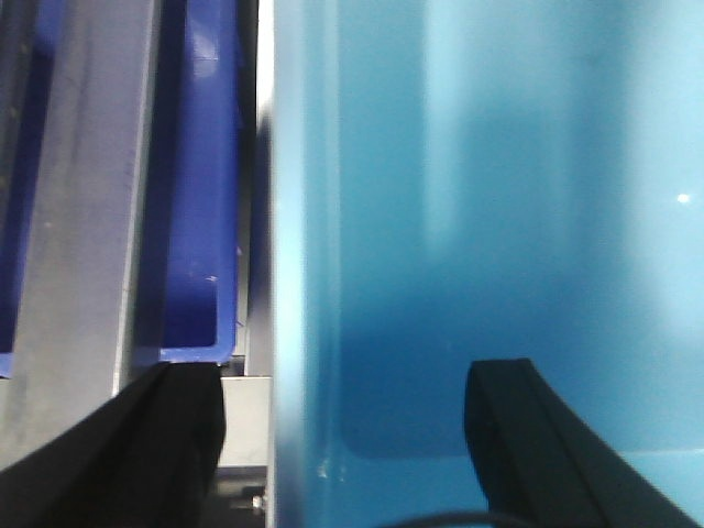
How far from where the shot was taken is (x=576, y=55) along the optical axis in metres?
0.200

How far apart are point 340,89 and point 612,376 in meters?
0.147

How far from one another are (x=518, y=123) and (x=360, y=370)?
0.358 ft

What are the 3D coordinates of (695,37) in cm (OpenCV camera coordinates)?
(12.8, -7.2, 19.5)

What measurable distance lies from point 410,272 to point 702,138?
0.112 meters

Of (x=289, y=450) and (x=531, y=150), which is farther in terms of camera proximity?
(x=531, y=150)

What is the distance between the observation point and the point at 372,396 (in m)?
0.207

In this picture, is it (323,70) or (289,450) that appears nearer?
(289,450)

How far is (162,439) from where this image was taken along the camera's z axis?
86 millimetres

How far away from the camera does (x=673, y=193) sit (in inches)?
7.90

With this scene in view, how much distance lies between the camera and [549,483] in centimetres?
7.5

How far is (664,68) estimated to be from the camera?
0.200 meters

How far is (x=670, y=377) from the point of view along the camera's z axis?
19.9cm

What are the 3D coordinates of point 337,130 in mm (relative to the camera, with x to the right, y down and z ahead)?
(0, -42, 209)

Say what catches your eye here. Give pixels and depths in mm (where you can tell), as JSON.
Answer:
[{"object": "dark blue bin", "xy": [199, 198]}, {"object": "light blue bin", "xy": [495, 165], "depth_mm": 202}, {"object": "grey steel strip", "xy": [94, 198], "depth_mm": 205}]

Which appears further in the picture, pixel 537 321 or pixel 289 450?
pixel 537 321

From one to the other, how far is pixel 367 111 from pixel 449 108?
30 millimetres

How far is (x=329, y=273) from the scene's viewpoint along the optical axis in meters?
0.199
